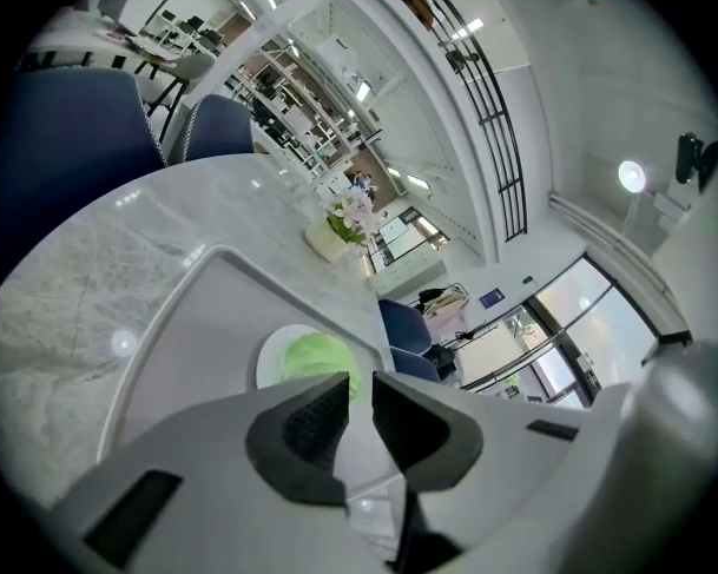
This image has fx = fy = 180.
The depth of the spot at pixel x=460, y=216 is 347 cm.
The spot at pixel x=442, y=183 lies at roughly 324 cm from the camera.
Of the spot at pixel x=232, y=278 and the spot at pixel x=498, y=268, the lower depth value goes to the spot at pixel x=232, y=278.
Of the spot at pixel x=311, y=204 and the spot at pixel x=403, y=364, the more remote from the camera is the spot at pixel x=311, y=204.
The distance separating the spot at pixel x=460, y=216 and the spot at pixel x=498, y=268 is roughly 138 cm.
The depth of the spot at pixel x=427, y=251 is 401 cm.
The direct distance between the spot at pixel x=427, y=251 and the spot at pixel x=311, y=204 works out to 381 cm.
